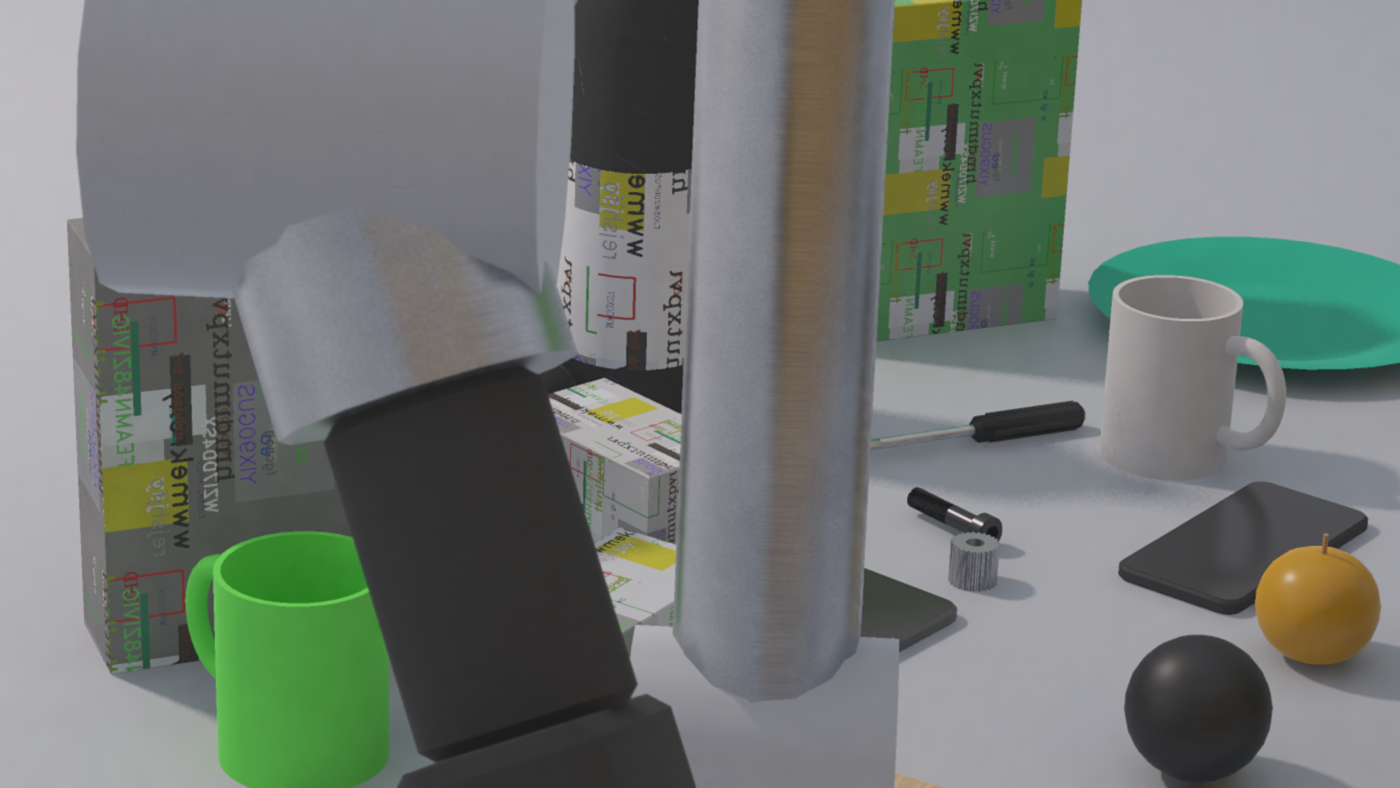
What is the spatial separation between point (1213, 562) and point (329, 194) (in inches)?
41.64

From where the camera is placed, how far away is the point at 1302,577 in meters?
1.582

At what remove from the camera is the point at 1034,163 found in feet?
6.515

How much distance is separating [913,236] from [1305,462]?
0.283 metres

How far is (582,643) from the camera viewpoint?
2.335 ft

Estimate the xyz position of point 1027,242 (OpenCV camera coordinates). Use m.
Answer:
(0.200, -0.093, 2.005)

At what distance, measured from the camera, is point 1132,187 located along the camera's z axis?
227.7 cm

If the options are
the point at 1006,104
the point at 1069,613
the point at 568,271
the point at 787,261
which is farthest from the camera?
the point at 1006,104

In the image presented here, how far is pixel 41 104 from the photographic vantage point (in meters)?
2.371

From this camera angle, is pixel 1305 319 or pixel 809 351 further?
pixel 1305 319

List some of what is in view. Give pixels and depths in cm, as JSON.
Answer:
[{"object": "plate", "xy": [1283, 295], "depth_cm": 207.5}, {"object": "bolt", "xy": [954, 514], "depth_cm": 172.6}]

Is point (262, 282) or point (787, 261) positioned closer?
point (262, 282)

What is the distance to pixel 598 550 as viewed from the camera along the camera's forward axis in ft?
4.995

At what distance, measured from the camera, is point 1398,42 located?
2.638m

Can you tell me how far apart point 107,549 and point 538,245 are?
86.2 cm

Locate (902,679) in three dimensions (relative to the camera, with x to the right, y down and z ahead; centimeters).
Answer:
(9.7, 13.7, 157.8)

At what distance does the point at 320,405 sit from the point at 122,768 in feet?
2.632

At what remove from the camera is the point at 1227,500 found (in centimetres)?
176.6
